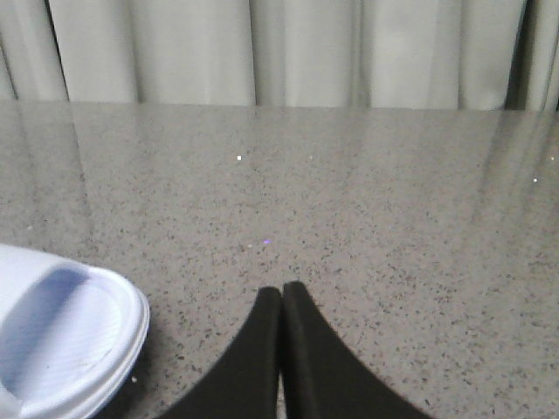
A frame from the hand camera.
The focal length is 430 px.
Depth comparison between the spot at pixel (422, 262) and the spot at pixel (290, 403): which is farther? The spot at pixel (422, 262).
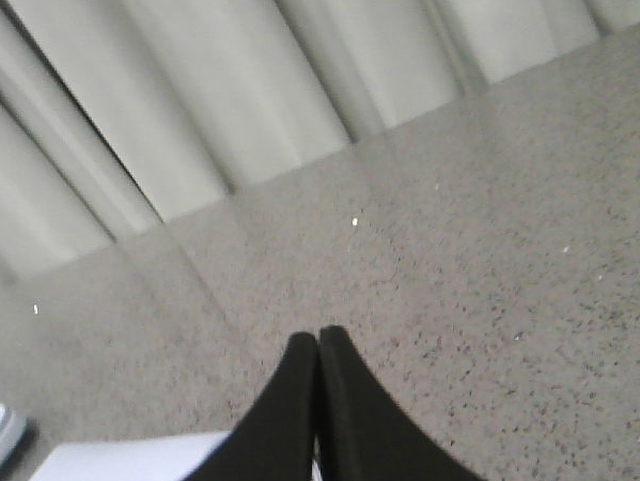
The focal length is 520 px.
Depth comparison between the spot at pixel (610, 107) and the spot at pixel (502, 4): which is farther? The spot at pixel (502, 4).
